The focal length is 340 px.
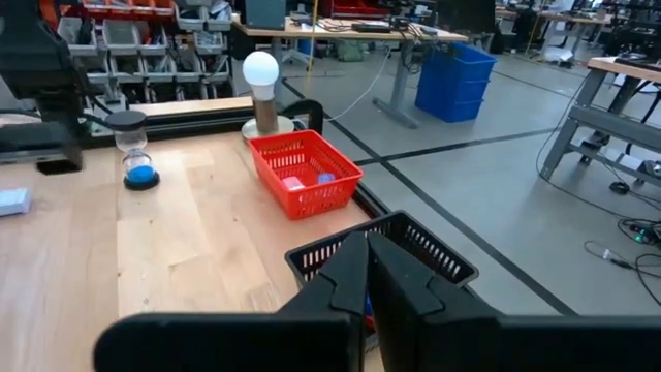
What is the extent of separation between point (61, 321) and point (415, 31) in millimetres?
2709

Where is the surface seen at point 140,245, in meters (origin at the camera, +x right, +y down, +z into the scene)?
(-0.217, 0.065, 0.378)

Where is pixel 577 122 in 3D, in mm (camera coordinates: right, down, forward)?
(1622, -432, 2185)

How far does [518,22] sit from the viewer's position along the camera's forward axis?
17.264ft

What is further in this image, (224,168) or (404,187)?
(404,187)

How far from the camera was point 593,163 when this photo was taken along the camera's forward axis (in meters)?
2.643

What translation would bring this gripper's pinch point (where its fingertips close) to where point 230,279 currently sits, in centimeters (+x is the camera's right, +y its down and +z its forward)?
(-11.7, 7.8, 24.3)

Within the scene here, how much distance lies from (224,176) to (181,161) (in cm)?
8.5

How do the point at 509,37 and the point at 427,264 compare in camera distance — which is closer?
the point at 427,264

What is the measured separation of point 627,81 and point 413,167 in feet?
5.116

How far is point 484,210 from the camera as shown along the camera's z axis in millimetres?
1980

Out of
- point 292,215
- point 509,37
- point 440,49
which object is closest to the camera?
point 292,215

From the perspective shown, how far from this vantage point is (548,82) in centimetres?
461.5

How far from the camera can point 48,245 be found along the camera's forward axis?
1.195 feet

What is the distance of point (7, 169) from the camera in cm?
47.1

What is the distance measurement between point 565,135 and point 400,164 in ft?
3.713

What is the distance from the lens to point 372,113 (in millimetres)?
3128

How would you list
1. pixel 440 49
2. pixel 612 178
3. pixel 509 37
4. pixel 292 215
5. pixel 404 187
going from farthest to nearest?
pixel 509 37 > pixel 440 49 > pixel 612 178 > pixel 404 187 > pixel 292 215

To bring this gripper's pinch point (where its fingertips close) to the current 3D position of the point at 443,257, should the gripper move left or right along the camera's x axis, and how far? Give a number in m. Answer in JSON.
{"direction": "right", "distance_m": 0.106}

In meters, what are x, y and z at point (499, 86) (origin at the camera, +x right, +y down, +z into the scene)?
(2.135, -1.295, 4.239)

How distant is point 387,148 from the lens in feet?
8.383

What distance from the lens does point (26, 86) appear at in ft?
1.509

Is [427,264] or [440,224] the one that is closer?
[427,264]

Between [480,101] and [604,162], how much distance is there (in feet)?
3.917

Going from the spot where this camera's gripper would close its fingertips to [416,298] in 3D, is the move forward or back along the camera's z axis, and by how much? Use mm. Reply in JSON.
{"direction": "back", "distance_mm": 45}

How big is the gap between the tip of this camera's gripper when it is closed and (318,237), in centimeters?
31.3

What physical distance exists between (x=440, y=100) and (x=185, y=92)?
2.202 m
